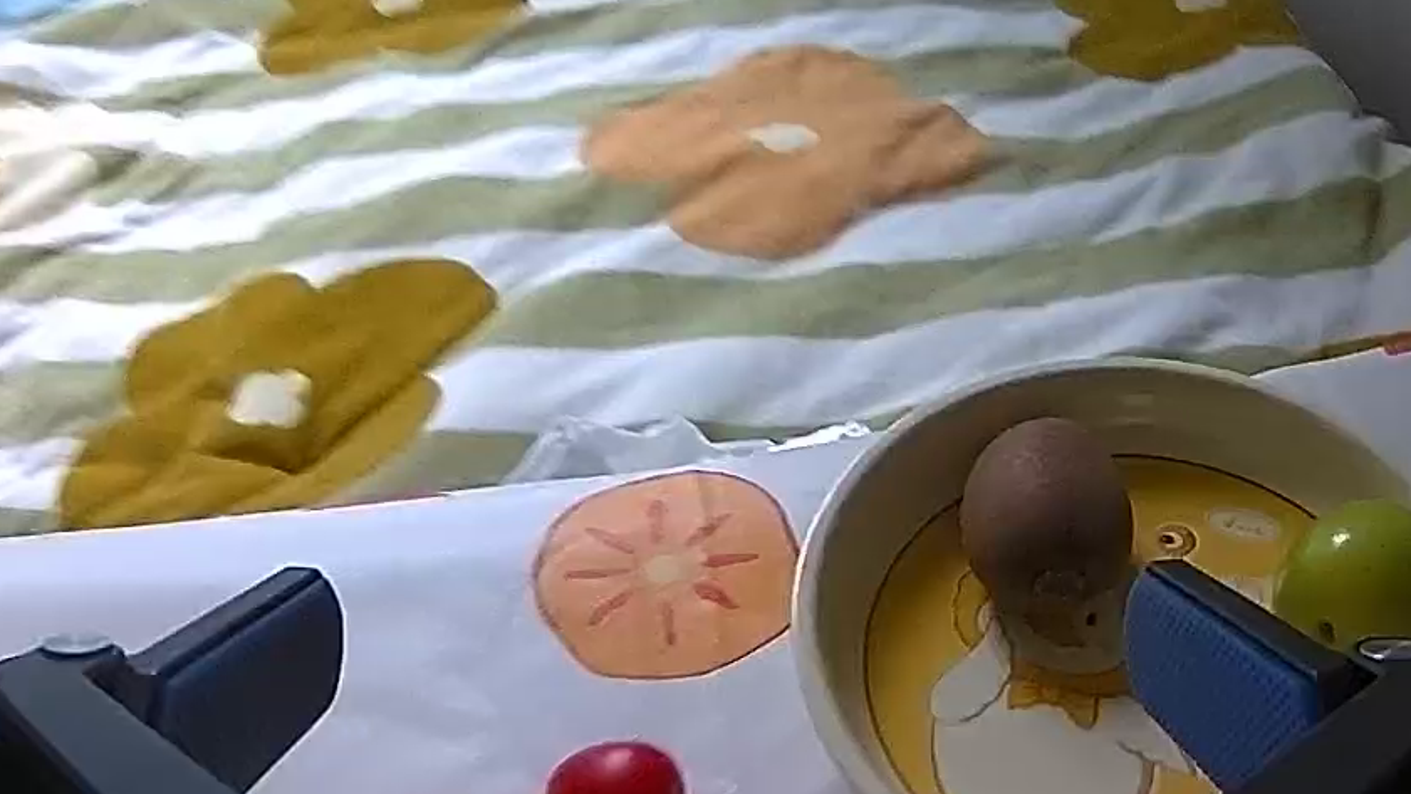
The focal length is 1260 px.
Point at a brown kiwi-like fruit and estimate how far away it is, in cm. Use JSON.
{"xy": [1047, 521], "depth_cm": 33.7}
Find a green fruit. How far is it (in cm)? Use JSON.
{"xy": [1373, 566], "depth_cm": 30.2}
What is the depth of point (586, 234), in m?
0.844
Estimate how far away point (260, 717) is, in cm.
12.0
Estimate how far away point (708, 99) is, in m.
0.986
